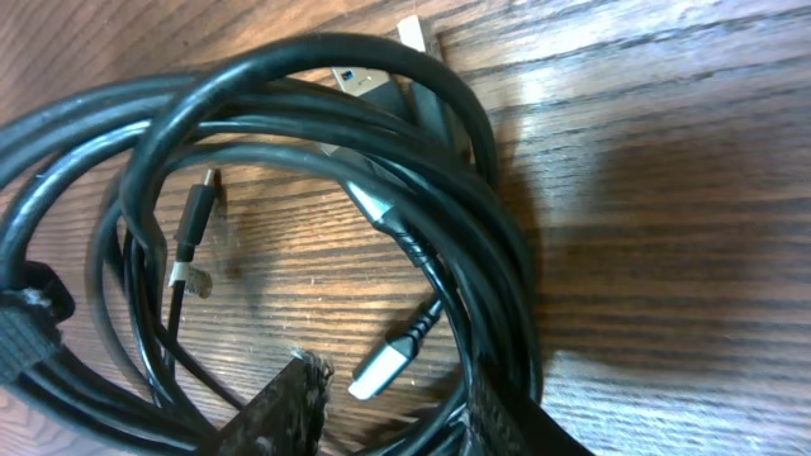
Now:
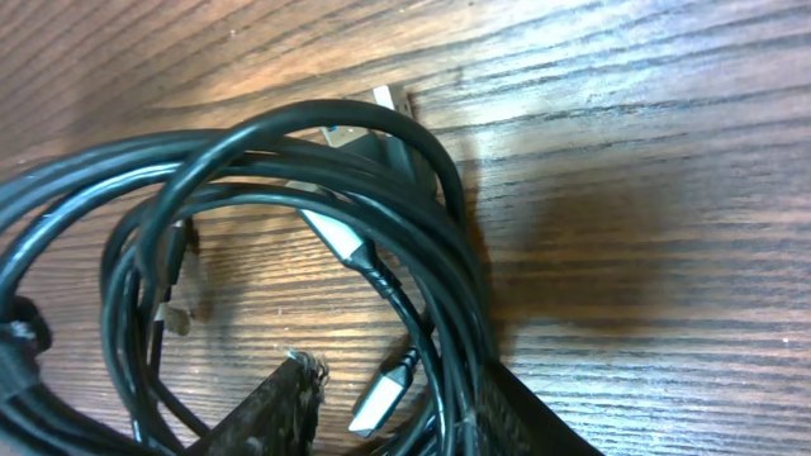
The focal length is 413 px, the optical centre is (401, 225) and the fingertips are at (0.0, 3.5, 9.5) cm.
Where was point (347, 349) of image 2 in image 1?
[382, 323]
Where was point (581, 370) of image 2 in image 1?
[656, 357]
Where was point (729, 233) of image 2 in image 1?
out of view
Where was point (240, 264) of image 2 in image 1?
[270, 230]
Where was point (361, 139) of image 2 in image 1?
[383, 87]
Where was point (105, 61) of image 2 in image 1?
[132, 18]
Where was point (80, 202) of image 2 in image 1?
[72, 160]
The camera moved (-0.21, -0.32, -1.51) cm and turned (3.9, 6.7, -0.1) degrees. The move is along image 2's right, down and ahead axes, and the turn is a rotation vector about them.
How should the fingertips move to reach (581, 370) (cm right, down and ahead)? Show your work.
In image 1: (656, 357)
Lens distortion: small, but there's too little parallax to triangulate reliably
Depth ~ 11.1 cm
Right of the camera = (x - centre x) * depth / focal length = (581 - 401) * 11.1 / 413 = 4.8 cm
Down from the camera = (y - centre y) * depth / focal length = (370 - 225) * 11.1 / 413 = 3.9 cm
From the fingertips = (right, down, depth) - fingertips = (4.8, 3.9, 11.1) - (0.0, 3.5, 9.5) = (4.8, 0.4, 1.6) cm
Is that point where the fingertips would close? maybe
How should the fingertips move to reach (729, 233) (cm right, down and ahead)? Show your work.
In image 1: out of view, so can't triangulate
Depth ~ 9.4 cm
Right of the camera = (x - centre x) * depth / focal length = (729 - 401) * 9.4 / 413 = 7.5 cm
Down from the camera = (y - centre y) * depth / focal length = (233 - 225) * 9.4 / 413 = 0.2 cm
From the fingertips = (right, down, depth) - fingertips = (7.5, 0.2, 9.4) - (0.0, 3.5, 9.5) = (7.5, -3.3, -0.1) cm
Is that point where the fingertips would close? no
